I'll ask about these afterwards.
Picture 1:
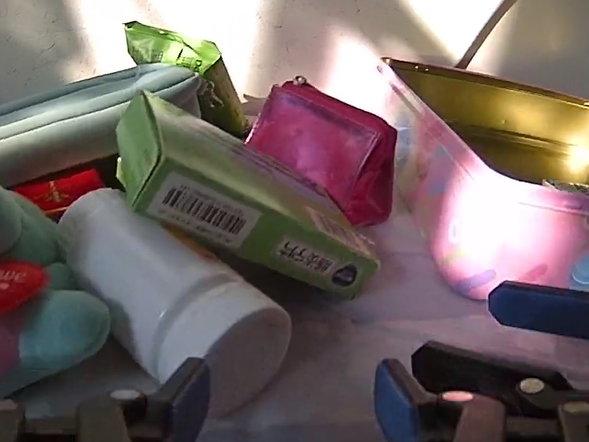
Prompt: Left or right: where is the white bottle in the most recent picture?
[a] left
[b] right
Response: [a] left

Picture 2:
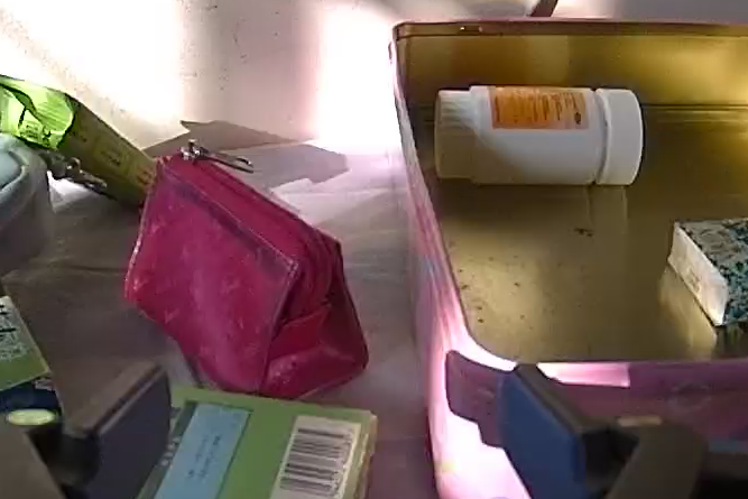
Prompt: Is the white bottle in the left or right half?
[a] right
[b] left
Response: [a] right

